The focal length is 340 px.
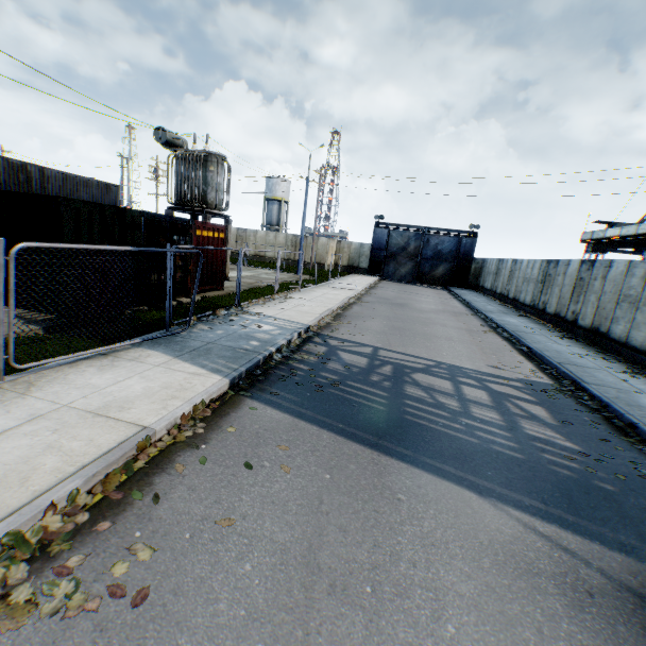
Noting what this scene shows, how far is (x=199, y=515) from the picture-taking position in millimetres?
3393

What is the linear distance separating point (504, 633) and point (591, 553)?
5.44 ft

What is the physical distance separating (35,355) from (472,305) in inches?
912

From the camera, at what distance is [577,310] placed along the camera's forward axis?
15435 mm

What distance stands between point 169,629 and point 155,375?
4.30 m

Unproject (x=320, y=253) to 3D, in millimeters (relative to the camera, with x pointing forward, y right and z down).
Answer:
(37754, -297, -7677)

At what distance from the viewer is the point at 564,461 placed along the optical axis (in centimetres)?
526

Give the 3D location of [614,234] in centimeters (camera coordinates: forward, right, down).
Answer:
(2878, 2444, -742)

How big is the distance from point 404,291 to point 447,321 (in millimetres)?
12084

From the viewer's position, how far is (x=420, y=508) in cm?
388

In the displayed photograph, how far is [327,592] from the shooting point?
2.79m

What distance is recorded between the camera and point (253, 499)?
3693mm

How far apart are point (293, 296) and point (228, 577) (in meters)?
14.6

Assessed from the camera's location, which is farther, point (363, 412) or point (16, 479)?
point (363, 412)

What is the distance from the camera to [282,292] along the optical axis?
16.7 m

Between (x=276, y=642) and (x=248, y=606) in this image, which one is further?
(x=248, y=606)

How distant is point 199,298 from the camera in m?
13.8

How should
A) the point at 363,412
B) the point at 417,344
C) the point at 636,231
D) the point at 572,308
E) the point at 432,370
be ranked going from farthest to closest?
the point at 636,231
the point at 572,308
the point at 417,344
the point at 432,370
the point at 363,412

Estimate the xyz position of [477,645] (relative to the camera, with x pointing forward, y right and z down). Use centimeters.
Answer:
(253, 117, 244)

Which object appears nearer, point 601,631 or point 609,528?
point 601,631

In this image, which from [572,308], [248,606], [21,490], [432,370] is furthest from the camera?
[572,308]

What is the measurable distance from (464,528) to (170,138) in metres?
20.2

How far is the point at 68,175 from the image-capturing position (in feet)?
90.3
